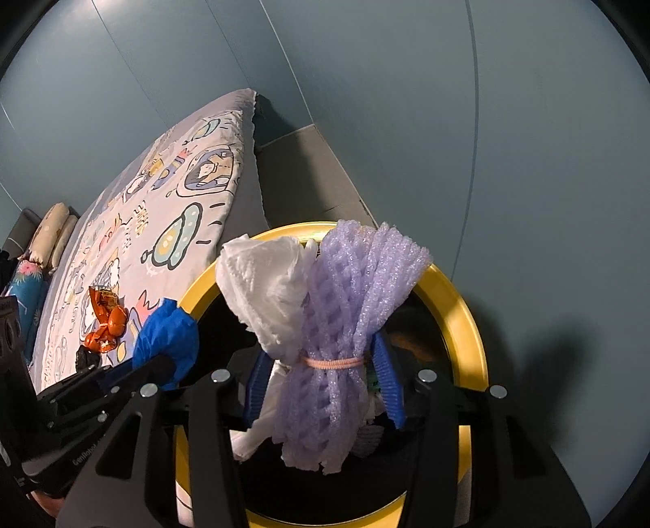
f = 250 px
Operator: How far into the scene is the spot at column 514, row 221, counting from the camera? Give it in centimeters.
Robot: It's about 17.2 cm away.
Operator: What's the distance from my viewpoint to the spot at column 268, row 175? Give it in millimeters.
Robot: About 1318 mm.
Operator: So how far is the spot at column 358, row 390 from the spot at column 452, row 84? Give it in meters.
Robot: 0.247 m
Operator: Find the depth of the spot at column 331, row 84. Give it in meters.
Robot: About 0.572 m from the camera.
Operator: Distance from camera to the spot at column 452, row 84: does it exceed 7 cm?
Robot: Yes
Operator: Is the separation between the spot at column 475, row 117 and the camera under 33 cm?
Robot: Yes
